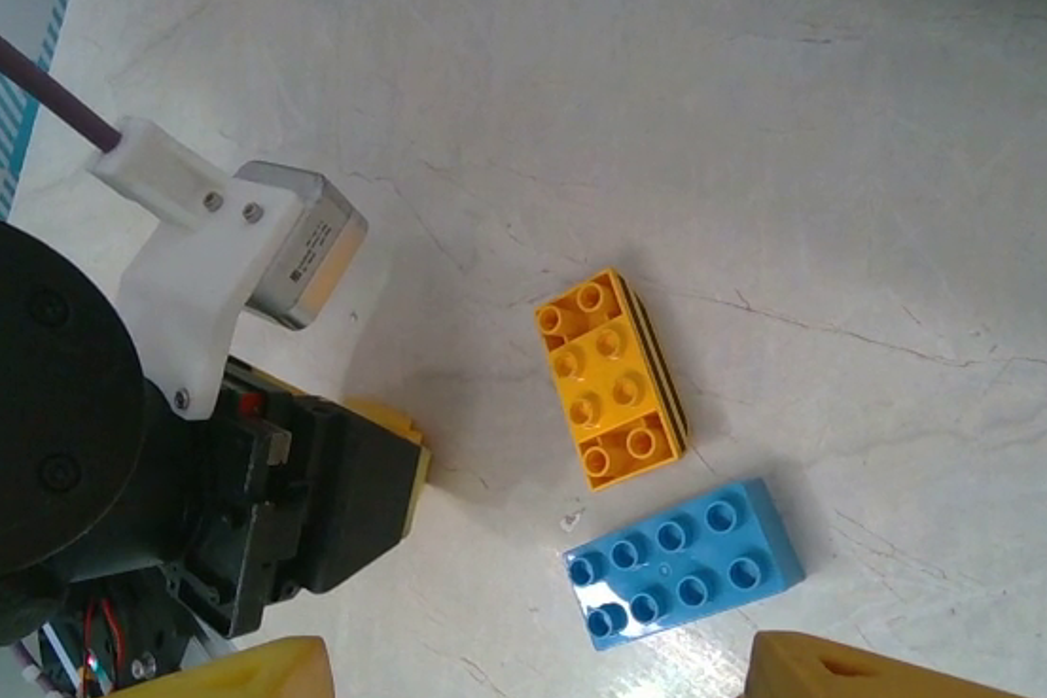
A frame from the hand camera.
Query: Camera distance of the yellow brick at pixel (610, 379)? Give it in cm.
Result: 22.9 cm
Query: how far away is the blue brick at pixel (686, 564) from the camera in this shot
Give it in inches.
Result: 8.4 in
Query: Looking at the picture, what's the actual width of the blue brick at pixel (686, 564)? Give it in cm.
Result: 3.1 cm
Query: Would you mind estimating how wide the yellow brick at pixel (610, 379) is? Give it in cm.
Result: 3.4 cm
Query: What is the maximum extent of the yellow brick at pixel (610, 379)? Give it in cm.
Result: 6.2 cm
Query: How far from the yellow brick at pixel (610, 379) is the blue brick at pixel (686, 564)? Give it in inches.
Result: 2.3 in
